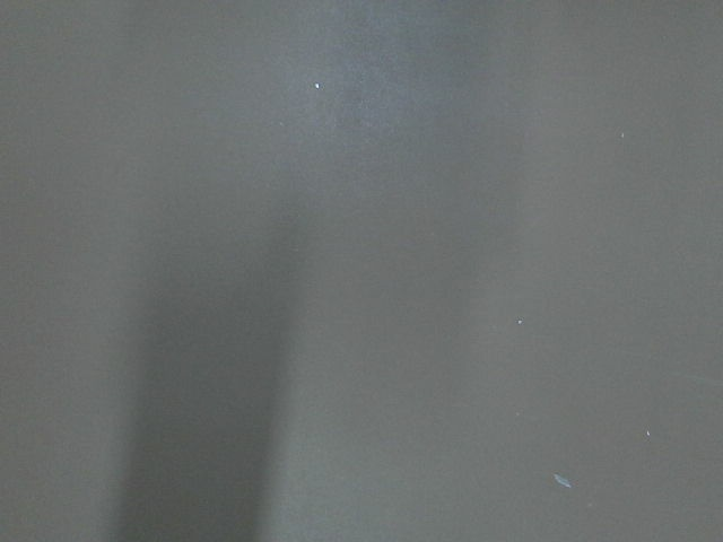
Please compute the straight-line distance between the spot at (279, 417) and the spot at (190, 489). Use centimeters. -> Looks like 7.3 cm.
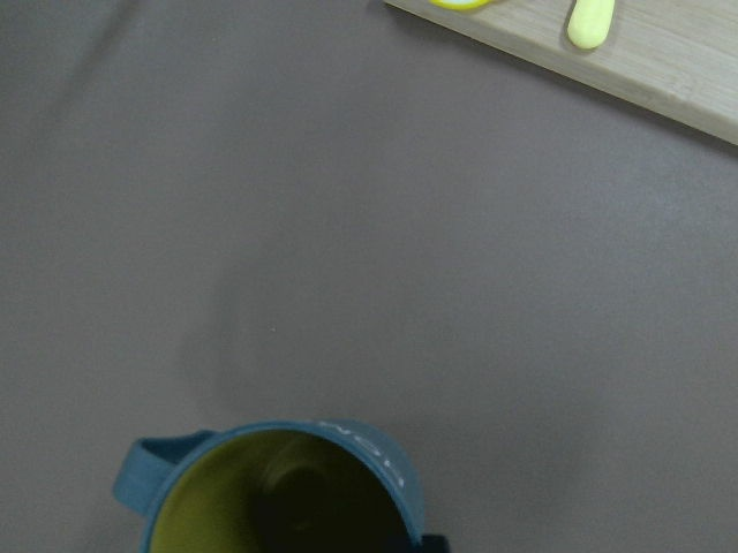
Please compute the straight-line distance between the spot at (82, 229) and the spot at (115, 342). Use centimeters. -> Looks like 7.2 cm.
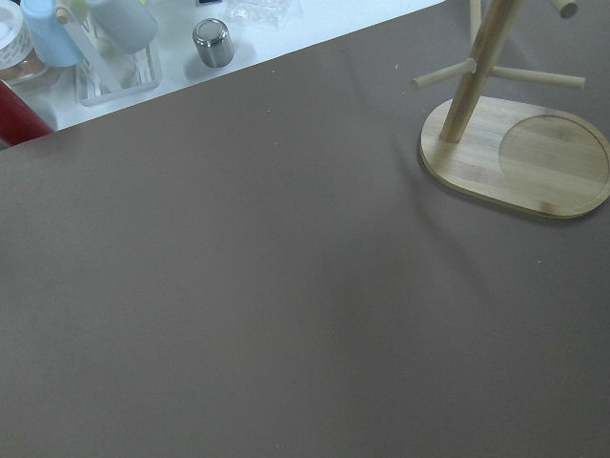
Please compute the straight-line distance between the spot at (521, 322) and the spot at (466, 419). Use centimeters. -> Looks like 11.4 cm.
